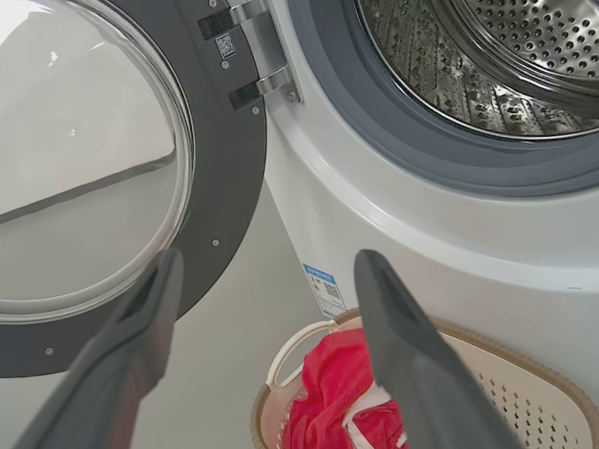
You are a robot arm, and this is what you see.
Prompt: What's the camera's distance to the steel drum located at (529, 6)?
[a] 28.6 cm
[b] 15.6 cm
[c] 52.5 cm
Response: [c]

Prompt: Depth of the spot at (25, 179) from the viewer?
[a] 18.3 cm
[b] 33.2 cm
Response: [b]

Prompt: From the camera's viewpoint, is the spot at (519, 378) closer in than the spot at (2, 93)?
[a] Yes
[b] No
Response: [b]

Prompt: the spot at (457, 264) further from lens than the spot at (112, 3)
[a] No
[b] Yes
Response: [b]

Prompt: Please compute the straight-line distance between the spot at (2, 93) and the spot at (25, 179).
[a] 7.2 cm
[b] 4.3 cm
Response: [a]

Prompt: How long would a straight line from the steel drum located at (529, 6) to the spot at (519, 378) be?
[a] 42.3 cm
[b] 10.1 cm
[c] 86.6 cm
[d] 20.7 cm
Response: [a]

